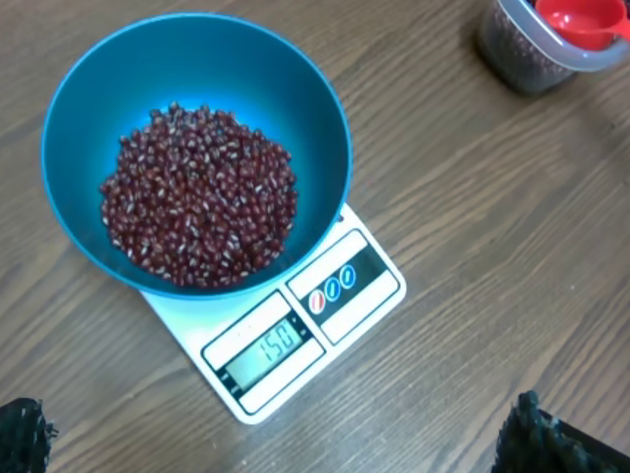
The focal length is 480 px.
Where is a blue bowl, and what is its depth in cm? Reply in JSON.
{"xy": [193, 59], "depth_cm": 30.3}
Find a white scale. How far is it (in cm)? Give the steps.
Pixel: (261, 338)
Endpoints: (194, 363), (367, 231)
Apparent size = √((367 − 194)² + (363 − 231)²) = 218 px
Real size ≈ 15.1 cm
Depth = focal length × real size ÷ apparent size = 480 × 15.1 ÷ 218 = 33.2 cm
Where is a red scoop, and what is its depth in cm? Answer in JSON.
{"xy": [585, 13], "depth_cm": 38.3}
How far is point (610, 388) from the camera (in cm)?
36.4
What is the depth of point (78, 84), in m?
0.265
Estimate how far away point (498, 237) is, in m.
0.381
